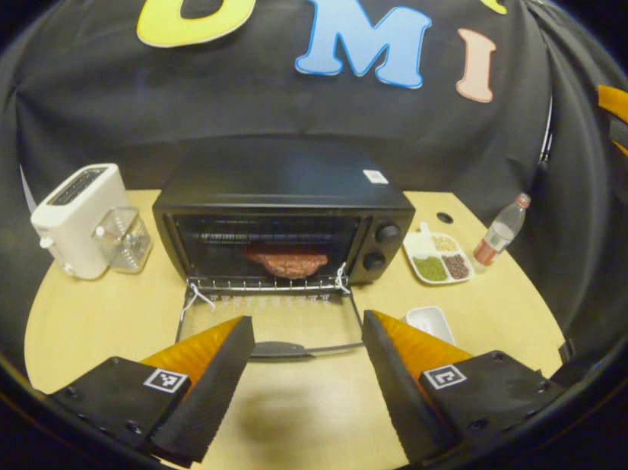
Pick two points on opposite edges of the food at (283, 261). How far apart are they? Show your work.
Actual size ~ 10.9 cm
Edge pixels: (249, 259), (324, 265)
Size in pixels = sqrt((324 - 249)**2 + (265 - 259)**2) = 75 px
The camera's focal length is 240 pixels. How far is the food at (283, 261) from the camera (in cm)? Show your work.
Distance = focal length * actual size / size in pixels = 240 * 10.9 / 75 = 34.9 cm
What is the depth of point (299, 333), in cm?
31.6
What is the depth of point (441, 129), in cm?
61.5
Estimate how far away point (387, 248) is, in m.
0.348
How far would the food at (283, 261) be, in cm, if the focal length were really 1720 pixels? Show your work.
Distance = focal length * actual size / size in pixels = 1720 * 10.9 / 75 = 250.0 cm
